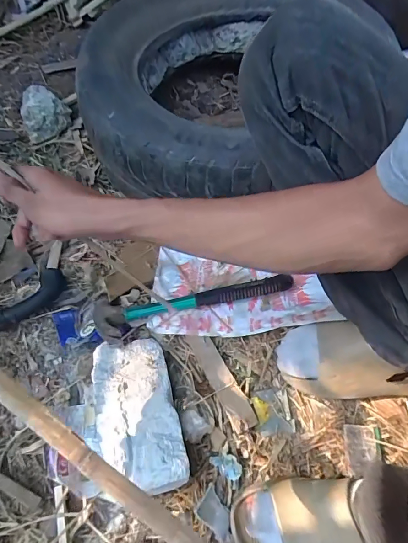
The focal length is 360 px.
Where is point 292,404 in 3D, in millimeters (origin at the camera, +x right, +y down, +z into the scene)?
(129, 195, 535)

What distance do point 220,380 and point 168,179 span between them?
12.75 inches

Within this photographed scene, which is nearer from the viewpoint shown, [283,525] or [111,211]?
[111,211]

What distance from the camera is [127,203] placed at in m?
0.354

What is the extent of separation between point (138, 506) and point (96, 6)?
121.4 cm

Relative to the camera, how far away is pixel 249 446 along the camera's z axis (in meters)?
0.505

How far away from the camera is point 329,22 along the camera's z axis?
11.40 inches

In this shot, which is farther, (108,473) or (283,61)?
(108,473)

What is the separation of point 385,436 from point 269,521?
198mm

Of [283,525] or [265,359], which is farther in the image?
[265,359]

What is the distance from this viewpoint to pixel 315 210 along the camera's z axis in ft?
1.045

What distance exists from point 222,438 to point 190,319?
183mm

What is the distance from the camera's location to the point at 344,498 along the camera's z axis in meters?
0.411

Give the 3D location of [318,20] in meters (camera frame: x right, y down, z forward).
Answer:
(0.091, -0.200, 0.288)

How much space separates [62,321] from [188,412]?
0.856ft

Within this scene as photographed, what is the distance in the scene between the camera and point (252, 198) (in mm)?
349

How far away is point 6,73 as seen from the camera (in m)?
0.916

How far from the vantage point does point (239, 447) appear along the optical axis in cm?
49.7

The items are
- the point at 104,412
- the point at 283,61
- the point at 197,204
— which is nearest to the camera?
the point at 283,61

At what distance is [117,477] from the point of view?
0.322 meters

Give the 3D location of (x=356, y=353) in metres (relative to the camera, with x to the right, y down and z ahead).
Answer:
(0.210, 0.113, 0.504)

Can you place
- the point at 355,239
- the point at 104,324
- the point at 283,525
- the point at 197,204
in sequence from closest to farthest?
the point at 355,239 < the point at 197,204 < the point at 283,525 < the point at 104,324

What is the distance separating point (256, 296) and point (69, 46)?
868 millimetres
